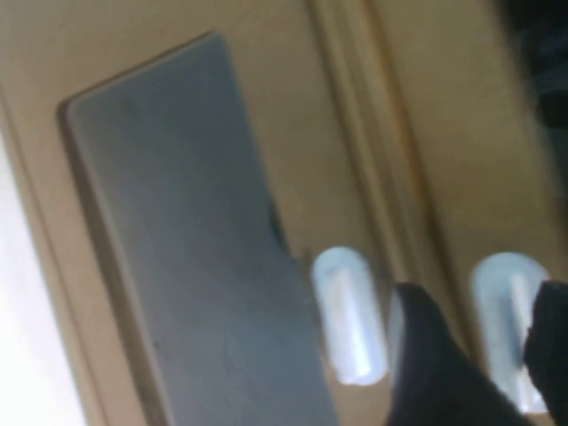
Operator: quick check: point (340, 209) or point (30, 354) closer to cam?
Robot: point (340, 209)
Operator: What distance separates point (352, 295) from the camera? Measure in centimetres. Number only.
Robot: 13.9
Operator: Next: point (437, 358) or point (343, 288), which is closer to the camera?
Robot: point (437, 358)
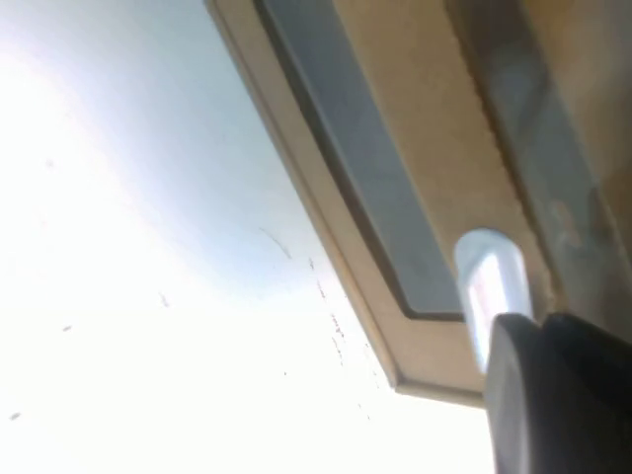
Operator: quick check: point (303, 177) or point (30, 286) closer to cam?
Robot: point (30, 286)
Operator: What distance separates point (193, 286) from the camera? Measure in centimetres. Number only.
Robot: 28.6
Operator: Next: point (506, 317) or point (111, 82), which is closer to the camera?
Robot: point (506, 317)
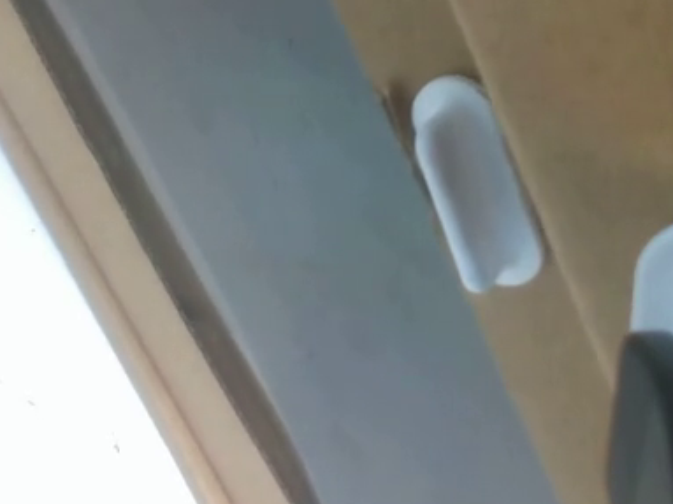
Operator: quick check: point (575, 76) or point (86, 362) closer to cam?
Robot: point (575, 76)
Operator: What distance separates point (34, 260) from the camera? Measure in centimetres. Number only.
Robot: 26.1
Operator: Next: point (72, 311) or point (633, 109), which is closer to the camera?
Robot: point (633, 109)
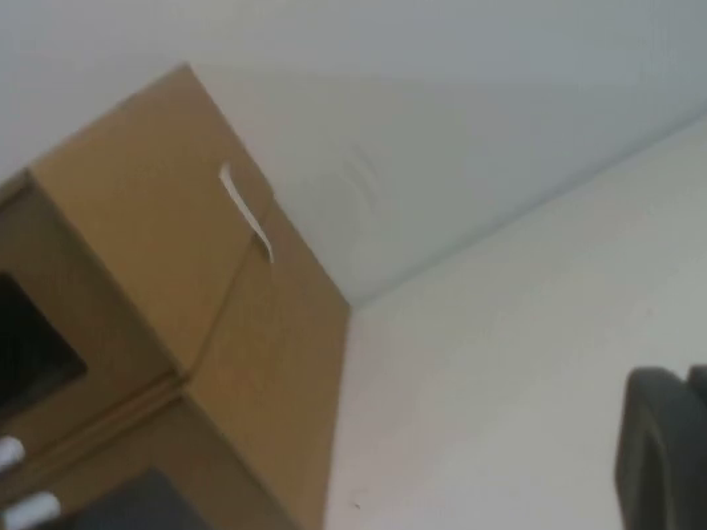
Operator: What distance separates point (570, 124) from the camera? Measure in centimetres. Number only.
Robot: 73.5
